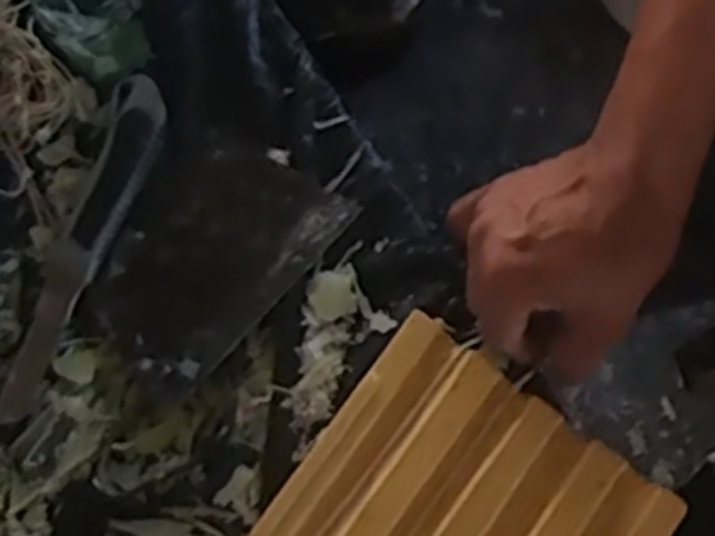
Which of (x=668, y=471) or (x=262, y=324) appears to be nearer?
(x=262, y=324)

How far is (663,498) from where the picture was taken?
49.6 cm

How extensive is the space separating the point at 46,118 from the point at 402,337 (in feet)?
0.800

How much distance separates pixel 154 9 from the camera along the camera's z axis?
0.582 metres

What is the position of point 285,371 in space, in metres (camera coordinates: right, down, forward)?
(-0.039, 0.056, 0.530)

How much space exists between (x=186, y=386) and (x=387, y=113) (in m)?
0.961

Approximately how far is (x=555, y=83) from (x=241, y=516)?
3.479ft

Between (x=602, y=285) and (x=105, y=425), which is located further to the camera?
(x=105, y=425)

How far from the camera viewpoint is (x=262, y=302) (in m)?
0.532

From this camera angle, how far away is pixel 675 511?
495 millimetres

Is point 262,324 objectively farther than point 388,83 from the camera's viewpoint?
No

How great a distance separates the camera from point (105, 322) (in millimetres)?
540

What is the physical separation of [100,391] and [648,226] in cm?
29.7

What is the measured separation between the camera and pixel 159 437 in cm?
52.9

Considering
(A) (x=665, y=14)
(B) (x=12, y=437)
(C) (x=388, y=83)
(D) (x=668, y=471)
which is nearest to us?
(A) (x=665, y=14)

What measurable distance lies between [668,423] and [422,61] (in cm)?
61.5

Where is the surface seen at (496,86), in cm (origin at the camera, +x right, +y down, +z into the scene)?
(20.3, -26.4, 144.6)

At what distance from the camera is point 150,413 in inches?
20.86

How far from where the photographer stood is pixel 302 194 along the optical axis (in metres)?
0.551

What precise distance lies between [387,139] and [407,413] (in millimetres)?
945

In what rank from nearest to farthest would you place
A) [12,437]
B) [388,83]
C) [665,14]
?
[665,14] < [12,437] < [388,83]

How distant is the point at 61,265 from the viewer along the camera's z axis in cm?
54.6

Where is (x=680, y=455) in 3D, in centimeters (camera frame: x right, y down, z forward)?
(42.0, 24.5, 129.7)
